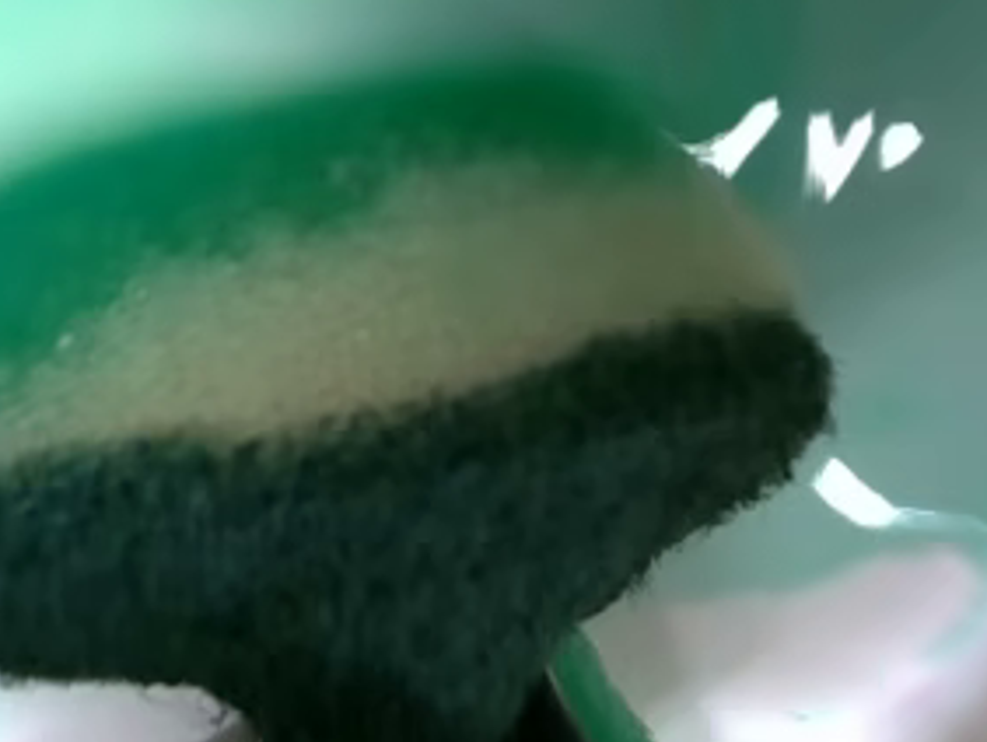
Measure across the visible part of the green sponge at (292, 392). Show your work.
Real span ≈ 4.5 cm
Endpoints: (63, 158), (555, 661)
Span in pixels = sqrt((555 - 63)^2 + (661 - 158)^2) = 704 px
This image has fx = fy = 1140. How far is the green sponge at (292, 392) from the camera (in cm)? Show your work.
Distance = focal length * real span / span in pixels = 1140 * 4.5 / 704 = 7.3 cm
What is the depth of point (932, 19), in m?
0.081
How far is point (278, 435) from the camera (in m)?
0.066
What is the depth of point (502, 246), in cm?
7.2
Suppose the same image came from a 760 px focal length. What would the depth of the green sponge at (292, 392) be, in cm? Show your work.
Distance = focal length * real span / span in pixels = 760 * 4.5 / 704 = 4.9 cm
